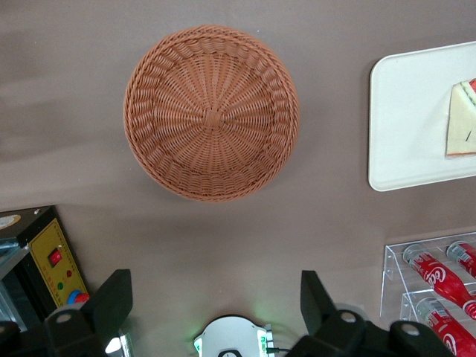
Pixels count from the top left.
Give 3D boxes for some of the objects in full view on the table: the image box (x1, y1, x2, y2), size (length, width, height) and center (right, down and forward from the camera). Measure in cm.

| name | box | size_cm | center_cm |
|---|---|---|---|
| brown wicker basket | [124, 25, 299, 202] | [28.1, 27.8, 5.9] | [-4.5, -10.2, 50.8] |

